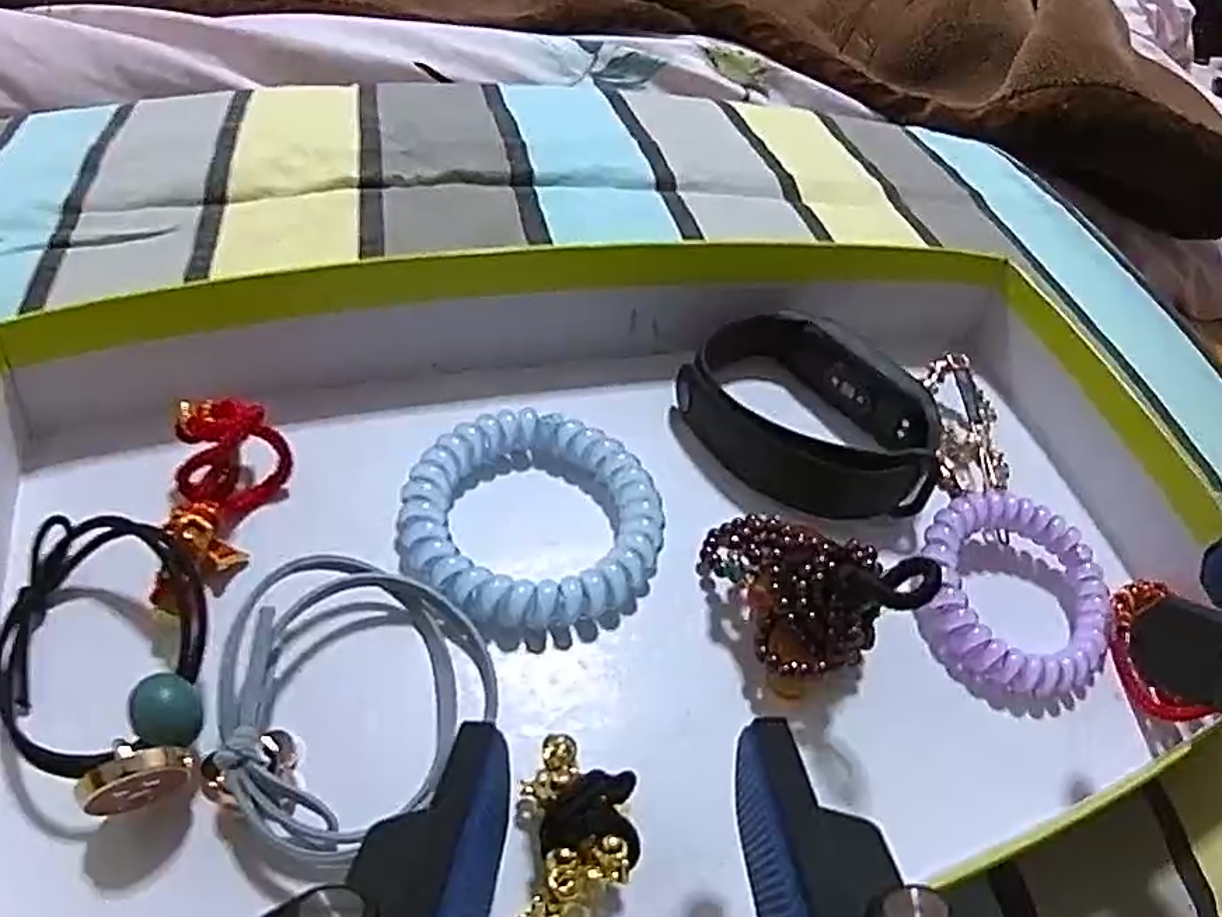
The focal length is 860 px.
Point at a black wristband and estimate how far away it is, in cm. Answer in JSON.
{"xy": [828, 478], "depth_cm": 18.5}
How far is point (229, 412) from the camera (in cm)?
16.1
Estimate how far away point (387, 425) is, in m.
0.189
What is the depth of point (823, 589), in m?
0.158
